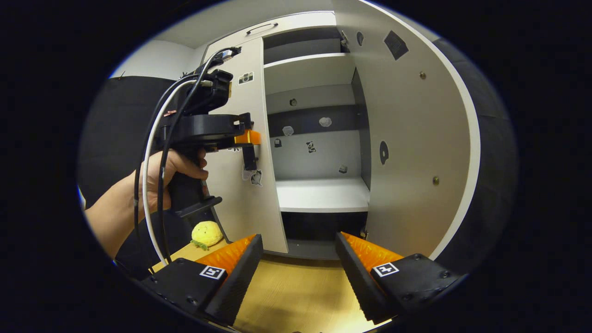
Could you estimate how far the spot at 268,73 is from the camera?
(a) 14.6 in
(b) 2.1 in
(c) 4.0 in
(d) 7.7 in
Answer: (a)
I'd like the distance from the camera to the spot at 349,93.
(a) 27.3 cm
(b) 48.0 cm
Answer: (b)
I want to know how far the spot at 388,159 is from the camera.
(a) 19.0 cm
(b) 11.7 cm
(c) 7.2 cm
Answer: (a)
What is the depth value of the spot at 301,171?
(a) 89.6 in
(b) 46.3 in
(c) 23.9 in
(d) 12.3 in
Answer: (c)
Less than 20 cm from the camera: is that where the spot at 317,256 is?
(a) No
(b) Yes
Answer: (a)
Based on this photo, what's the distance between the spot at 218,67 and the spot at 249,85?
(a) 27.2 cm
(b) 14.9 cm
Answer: (b)
